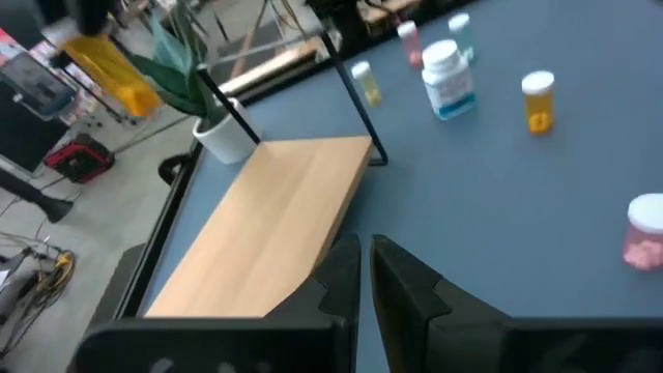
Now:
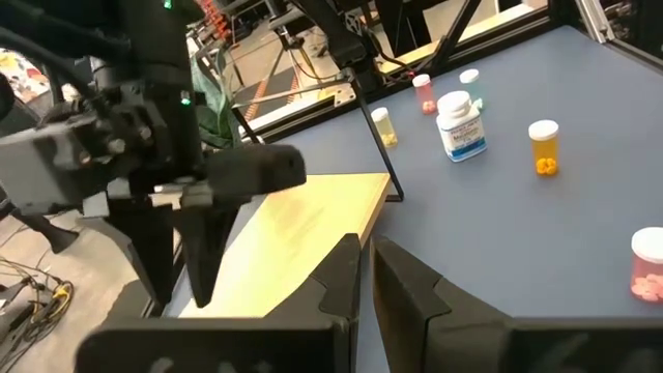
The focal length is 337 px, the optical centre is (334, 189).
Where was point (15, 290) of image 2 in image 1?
[16, 261]
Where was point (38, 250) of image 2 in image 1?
[35, 221]
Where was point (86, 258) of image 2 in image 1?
[83, 226]
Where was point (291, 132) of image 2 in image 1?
[273, 90]
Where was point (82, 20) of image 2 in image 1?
moved
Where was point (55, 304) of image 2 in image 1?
[58, 272]
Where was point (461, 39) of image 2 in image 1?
out of view
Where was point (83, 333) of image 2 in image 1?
[89, 298]
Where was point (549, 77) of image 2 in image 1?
[547, 19]
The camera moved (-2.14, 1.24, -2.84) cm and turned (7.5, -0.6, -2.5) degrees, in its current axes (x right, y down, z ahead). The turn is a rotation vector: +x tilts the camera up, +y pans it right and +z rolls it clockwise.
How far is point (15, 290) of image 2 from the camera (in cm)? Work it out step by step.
Match in image 1: (16, 261)
Lens distortion: small
Corrected for the turn = (16, 261) rotated by (-7.5, 0.6, 2.5) degrees = (8, 293)
Disparity in x = 8 − 15 = -7 px, too small to triangulate
Depth ≈ 273.9 cm
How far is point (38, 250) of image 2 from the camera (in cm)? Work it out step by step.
Match in image 1: (35, 221)
Lens distortion: small
Corrected for the turn = (35, 221) rotated by (-7.5, 0.6, 2.5) degrees = (34, 253)
Disparity in x = 34 − 38 = -4 px, too small to triangulate
Depth ≈ 342.6 cm
